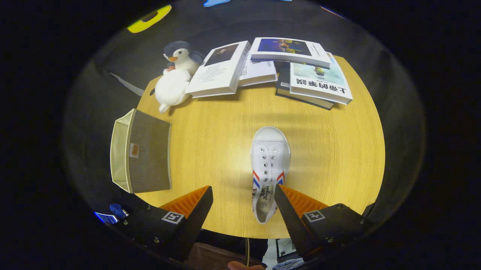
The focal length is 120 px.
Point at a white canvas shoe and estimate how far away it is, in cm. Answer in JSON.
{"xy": [269, 149], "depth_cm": 26.4}
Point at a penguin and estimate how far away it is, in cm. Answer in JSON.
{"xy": [184, 58], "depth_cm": 31.0}
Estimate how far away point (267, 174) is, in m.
0.25
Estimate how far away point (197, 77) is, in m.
0.34
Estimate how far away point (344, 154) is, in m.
0.26
